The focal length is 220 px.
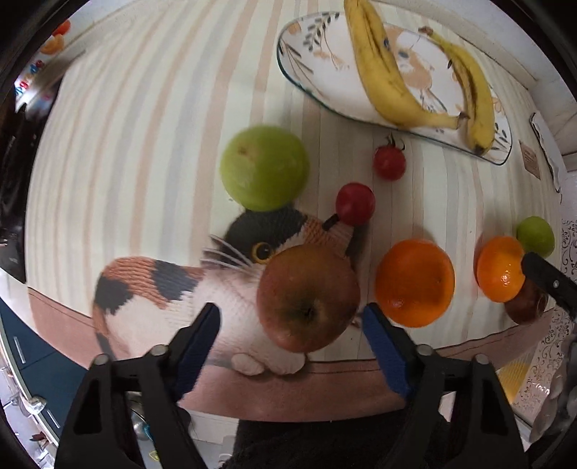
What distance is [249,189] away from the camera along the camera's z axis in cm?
11.3

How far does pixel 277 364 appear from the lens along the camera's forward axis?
165 millimetres

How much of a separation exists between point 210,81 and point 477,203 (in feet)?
0.962

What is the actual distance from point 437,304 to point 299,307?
0.305 feet

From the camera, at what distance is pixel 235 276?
6.41 inches

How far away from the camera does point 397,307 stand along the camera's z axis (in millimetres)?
127

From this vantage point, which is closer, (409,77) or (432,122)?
(432,122)

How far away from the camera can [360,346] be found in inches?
6.55

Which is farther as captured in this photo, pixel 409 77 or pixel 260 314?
pixel 409 77

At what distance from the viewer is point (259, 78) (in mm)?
159

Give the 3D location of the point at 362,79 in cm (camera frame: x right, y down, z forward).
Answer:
(6.2, -14.0, 14.2)

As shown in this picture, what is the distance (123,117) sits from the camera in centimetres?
15.6

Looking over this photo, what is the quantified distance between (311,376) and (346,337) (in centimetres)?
4.6

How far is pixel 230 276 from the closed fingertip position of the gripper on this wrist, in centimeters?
5.6

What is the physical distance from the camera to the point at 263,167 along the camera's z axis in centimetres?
10.6

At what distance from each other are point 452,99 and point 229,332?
0.326 m

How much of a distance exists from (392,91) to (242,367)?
0.248 metres

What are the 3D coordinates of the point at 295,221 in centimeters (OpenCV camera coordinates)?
(0.4, -1.7, 16.3)

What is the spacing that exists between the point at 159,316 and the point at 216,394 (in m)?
0.089

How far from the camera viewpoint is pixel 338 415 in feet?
0.551

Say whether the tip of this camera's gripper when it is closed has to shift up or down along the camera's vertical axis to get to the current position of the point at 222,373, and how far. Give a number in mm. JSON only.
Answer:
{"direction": "down", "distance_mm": 77}

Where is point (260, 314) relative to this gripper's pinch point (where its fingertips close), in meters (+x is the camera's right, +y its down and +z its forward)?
(-0.015, 0.002, -0.018)

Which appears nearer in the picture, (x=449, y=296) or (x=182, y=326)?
(x=449, y=296)

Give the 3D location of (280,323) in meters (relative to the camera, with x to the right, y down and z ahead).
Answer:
(-0.005, 0.038, 0.104)

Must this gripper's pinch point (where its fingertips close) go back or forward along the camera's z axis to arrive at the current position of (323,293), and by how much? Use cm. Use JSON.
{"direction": "back", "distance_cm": 2.6}
